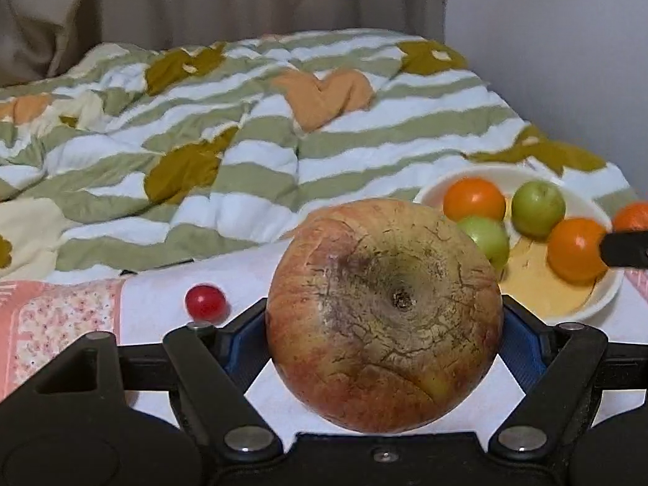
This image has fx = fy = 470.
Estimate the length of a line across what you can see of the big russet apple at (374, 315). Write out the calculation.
True span ≈ 6.3 cm
Opposite edges: (266, 315), (503, 315)
Span in pixels = 503 − 266 = 237 px
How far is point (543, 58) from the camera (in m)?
1.06
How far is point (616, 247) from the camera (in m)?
0.18
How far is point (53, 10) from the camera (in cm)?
91.4
